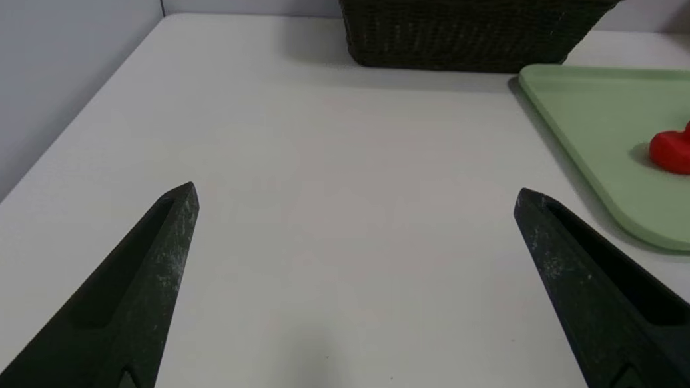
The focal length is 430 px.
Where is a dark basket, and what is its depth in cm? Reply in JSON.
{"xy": [477, 25], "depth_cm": 42.1}
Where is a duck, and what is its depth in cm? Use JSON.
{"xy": [689, 146], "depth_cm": 33.0}
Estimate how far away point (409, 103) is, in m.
0.41
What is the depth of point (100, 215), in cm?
29.0
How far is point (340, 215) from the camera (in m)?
0.29
